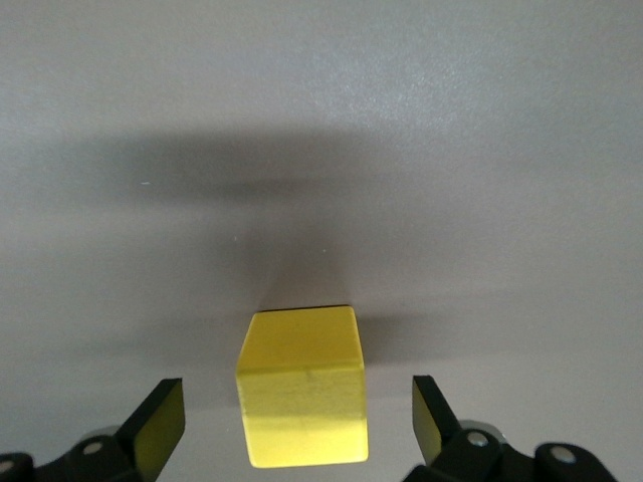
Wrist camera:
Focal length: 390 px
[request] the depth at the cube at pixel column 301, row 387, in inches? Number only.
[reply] 5.8
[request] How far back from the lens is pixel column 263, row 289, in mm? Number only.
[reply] 190
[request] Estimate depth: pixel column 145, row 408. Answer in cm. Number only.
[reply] 12.5
